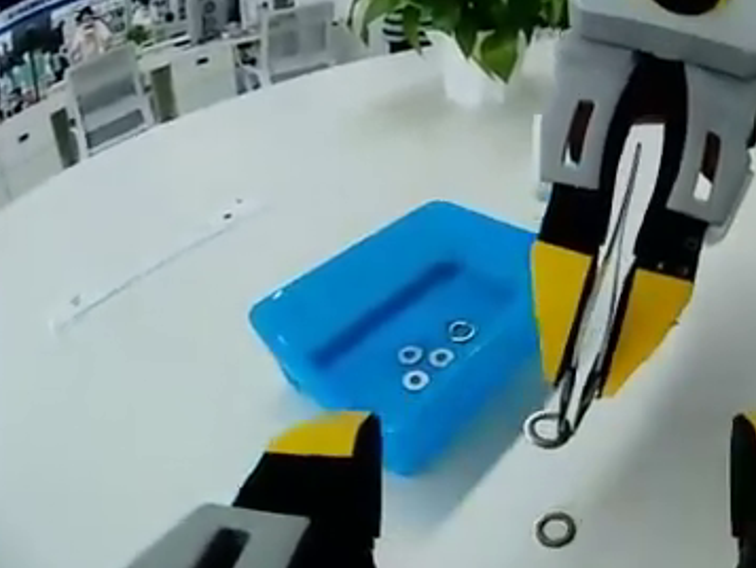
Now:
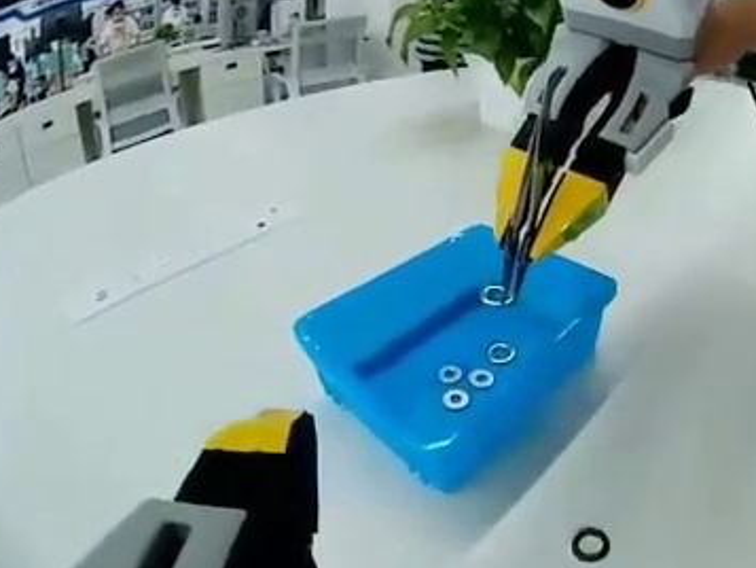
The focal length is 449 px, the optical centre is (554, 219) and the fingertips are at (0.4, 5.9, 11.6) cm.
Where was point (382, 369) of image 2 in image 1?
[340, 354]
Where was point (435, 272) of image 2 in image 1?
[394, 251]
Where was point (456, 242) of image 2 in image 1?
[414, 219]
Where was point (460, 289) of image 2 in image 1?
[420, 267]
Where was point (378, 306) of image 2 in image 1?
[335, 289]
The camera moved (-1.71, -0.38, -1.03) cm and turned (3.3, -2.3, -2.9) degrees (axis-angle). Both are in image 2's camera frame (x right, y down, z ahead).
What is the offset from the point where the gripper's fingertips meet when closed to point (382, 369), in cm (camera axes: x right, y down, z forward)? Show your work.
Match in image 1: (340, 354)
Lens distortion: too large to triangulate
Depth ≈ 25.9 cm
Right of the camera ≈ -10.9 cm
Down from the camera ≈ 9.6 cm
Offset = (right, down, depth) - fingertips = (-10.9, 9.6, 25.9) - (0.4, 5.9, 11.6) = (-11.3, 3.7, 14.3) cm
Between the fingers? no
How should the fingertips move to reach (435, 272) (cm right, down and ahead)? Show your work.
Match in image 1: (394, 251)
Lens distortion: too large to triangulate
Depth ≈ 30.5 cm
Right of the camera ≈ -8.3 cm
Down from the camera ≈ 3.7 cm
Offset = (right, down, depth) - fingertips = (-8.3, 3.7, 30.5) - (0.4, 5.9, 11.6) = (-8.7, -2.2, 18.9) cm
Between the fingers? no
